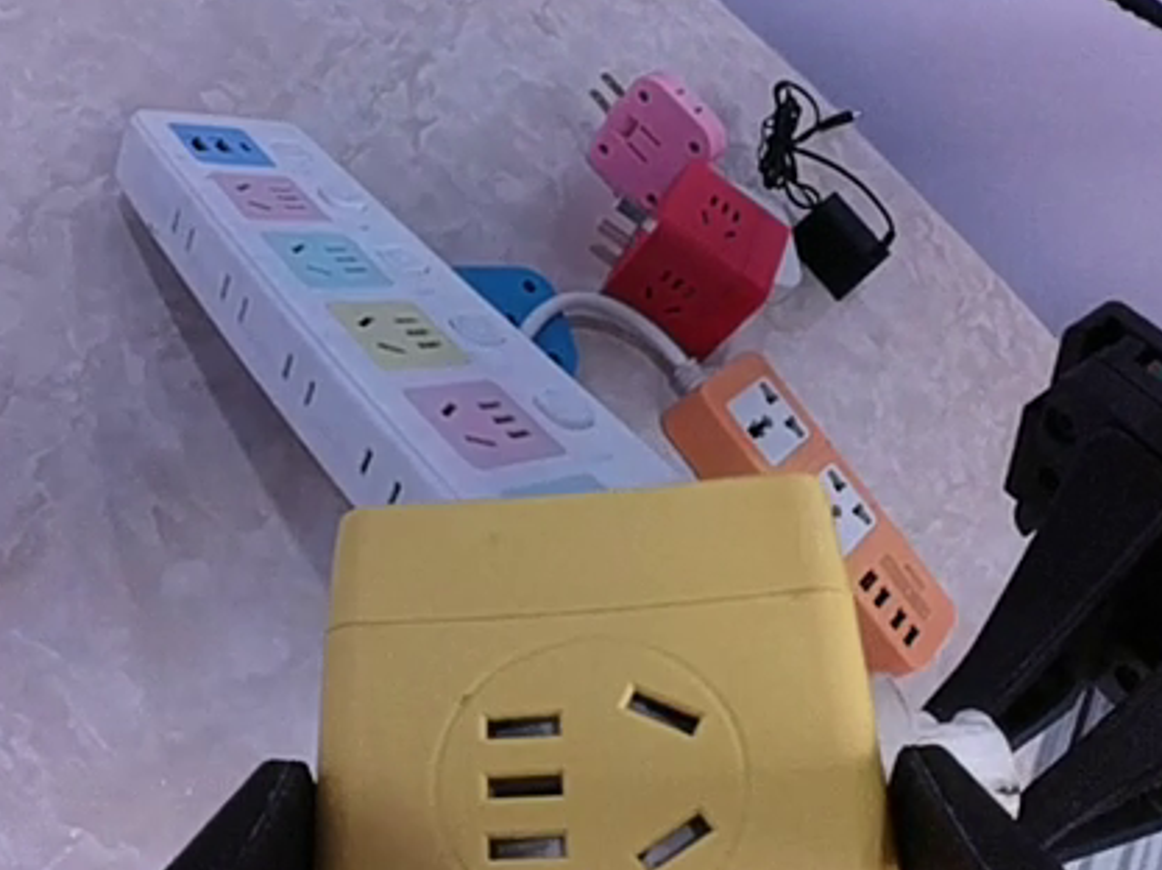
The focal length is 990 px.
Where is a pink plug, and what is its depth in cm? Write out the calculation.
Location: (661, 126)
Edges: (608, 182), (702, 98)
Size in pixels = √((702 − 608)² + (182 − 98)²) = 126 px
Physical size ≈ 6.6 cm
Distance = focal length × physical size ÷ size in pixels = 990 × 6.6 ÷ 126 = 51.9 cm
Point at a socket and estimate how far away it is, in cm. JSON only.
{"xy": [391, 330], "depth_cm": 28.7}
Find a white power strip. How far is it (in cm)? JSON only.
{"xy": [408, 386], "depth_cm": 26.7}
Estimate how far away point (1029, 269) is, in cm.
71.3
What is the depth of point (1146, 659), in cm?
15.3
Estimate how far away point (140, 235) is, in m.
0.359
